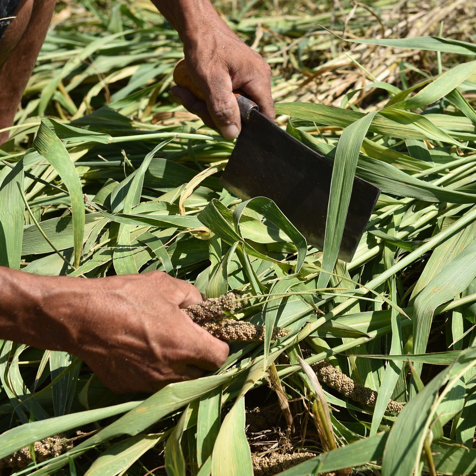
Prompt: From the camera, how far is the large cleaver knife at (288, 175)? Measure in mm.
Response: The camera sees the large cleaver knife at (288, 175) at a depth of 826 mm.

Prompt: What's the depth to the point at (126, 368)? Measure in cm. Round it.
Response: Relative to the camera, the point at (126, 368) sits at a depth of 69 cm.

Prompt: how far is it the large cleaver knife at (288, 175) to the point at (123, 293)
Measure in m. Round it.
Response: Straight-line distance, the large cleaver knife at (288, 175) to the point at (123, 293): 0.24 m.

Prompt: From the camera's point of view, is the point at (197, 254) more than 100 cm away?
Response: no

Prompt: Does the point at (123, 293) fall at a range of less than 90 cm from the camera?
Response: yes

